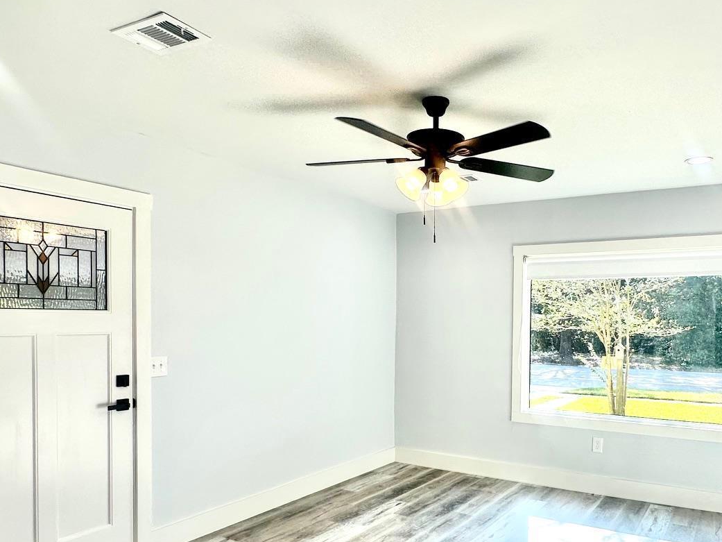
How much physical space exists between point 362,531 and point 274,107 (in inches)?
103

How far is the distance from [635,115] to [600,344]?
93.5 inches

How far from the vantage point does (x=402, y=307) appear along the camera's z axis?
5677mm

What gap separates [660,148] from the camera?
3.37 metres

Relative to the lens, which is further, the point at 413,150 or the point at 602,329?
the point at 602,329

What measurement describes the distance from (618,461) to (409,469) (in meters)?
1.85

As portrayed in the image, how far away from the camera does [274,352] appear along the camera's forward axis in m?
4.48

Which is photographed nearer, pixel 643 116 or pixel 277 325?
pixel 643 116

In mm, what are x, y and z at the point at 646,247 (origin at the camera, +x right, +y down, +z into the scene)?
(2208, -179, 4413)

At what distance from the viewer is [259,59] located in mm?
2561

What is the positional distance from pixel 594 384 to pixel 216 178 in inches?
128

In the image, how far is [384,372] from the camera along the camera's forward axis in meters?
5.56

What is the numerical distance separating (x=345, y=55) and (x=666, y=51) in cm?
123

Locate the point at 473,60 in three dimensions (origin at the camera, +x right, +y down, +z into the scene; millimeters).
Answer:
(459, -819, 2425)

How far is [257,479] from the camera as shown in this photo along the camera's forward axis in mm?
4267

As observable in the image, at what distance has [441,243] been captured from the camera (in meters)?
5.48

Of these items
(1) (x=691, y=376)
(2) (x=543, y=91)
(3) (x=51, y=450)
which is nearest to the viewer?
(2) (x=543, y=91)

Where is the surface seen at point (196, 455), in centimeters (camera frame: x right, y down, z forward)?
(-101, 118, 390)

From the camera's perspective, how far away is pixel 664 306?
14.6 feet

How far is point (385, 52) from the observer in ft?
7.92

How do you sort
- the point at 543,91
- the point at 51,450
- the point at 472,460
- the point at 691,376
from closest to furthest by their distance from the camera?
the point at 543,91 < the point at 51,450 < the point at 691,376 < the point at 472,460

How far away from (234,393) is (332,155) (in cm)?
171

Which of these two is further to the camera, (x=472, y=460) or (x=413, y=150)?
(x=472, y=460)
